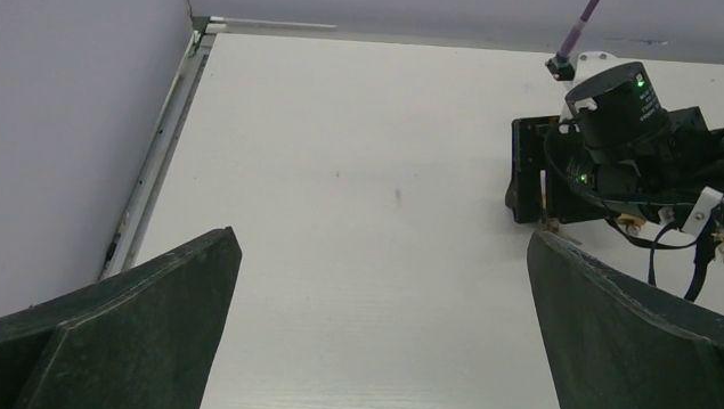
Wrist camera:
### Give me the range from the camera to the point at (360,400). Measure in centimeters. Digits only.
44.1

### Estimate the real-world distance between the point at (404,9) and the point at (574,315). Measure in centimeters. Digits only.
67.6

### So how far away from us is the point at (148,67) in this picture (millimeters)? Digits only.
622

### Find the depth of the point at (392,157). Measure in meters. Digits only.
0.589

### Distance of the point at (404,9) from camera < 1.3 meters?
Yes.

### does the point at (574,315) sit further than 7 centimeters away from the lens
Yes.

